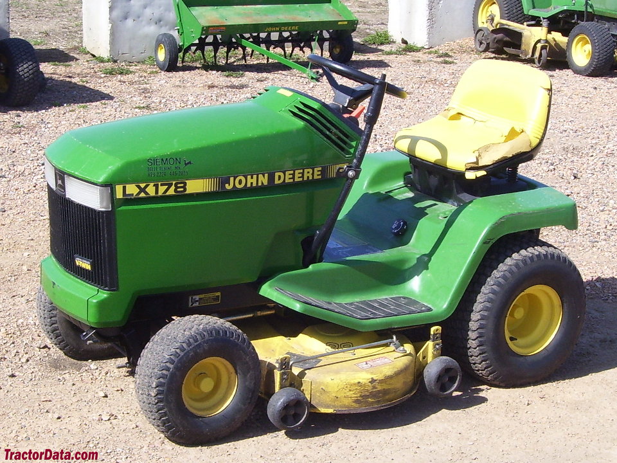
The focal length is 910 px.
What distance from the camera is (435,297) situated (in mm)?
4480

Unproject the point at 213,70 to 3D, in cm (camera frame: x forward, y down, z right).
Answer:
(1198, -212, -125)

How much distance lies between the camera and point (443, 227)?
15.3ft

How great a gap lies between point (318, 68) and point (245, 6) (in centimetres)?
127

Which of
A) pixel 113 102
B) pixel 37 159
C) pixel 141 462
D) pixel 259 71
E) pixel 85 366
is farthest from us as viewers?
pixel 259 71

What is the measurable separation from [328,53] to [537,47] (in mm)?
3062

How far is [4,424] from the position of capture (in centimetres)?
416

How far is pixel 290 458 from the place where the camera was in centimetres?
396

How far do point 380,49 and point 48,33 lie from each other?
515 centimetres

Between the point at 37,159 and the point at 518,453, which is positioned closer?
the point at 518,453

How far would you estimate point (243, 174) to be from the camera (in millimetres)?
4113

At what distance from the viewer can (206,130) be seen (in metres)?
4.16

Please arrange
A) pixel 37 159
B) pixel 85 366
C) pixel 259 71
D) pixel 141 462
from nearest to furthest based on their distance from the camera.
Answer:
1. pixel 141 462
2. pixel 85 366
3. pixel 37 159
4. pixel 259 71

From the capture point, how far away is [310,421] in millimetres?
4332

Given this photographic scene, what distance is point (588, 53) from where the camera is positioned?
40.4 ft

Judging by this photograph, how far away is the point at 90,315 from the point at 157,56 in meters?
8.40

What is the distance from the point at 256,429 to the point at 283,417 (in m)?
0.25

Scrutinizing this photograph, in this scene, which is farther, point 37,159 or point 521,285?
point 37,159

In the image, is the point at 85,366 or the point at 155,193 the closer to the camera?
the point at 155,193

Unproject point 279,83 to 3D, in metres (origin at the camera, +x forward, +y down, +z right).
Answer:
(11.26, -1.82, -0.36)

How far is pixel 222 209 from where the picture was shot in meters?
4.09

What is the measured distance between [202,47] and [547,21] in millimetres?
4834

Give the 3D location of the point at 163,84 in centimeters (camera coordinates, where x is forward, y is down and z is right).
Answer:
(1098, -177, -175)
